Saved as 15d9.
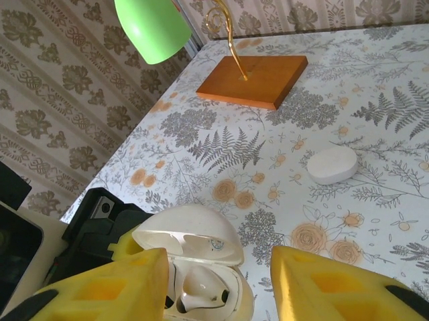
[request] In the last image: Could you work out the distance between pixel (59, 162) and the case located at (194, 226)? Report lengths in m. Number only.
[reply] 0.664
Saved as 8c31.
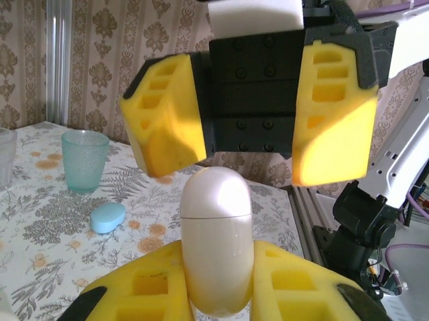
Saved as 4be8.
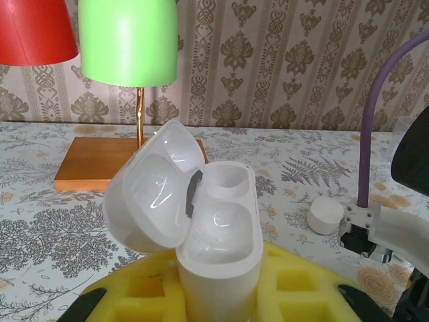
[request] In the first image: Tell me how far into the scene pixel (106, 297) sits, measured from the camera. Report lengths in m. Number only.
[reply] 0.072
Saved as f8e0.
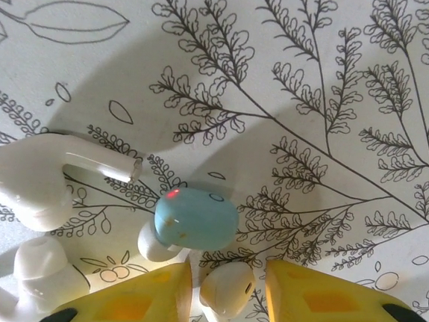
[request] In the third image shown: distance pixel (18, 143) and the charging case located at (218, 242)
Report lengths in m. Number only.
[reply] 0.484
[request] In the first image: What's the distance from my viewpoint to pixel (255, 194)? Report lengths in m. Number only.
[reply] 0.378
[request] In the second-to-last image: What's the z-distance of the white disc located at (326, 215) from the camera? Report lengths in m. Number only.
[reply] 0.336
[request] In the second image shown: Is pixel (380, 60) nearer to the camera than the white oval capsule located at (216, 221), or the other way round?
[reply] white oval capsule located at (216, 221)
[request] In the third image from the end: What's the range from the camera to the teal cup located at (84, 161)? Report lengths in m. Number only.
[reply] 0.443
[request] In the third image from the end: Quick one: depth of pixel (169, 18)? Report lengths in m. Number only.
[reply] 0.655
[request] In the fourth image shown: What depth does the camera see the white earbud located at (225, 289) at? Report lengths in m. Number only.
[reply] 0.084
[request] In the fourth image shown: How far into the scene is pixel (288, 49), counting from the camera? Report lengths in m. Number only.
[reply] 0.069
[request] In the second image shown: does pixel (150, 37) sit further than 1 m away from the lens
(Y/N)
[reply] N
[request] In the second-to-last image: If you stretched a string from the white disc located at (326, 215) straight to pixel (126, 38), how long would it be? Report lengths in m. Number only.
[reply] 0.301
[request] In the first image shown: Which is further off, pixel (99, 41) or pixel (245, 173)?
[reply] pixel (99, 41)
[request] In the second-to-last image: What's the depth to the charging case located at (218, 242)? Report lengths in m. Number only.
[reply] 0.067
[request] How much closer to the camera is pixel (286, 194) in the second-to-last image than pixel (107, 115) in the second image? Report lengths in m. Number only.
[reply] 0.363
